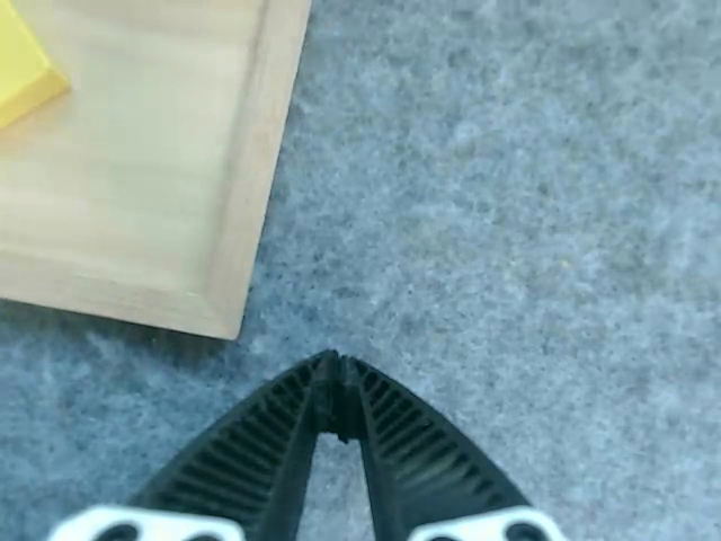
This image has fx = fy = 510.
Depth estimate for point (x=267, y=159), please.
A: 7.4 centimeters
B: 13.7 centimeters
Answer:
B
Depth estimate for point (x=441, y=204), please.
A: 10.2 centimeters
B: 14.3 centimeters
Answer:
B
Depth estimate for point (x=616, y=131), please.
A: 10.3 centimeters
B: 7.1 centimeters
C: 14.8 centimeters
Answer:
C
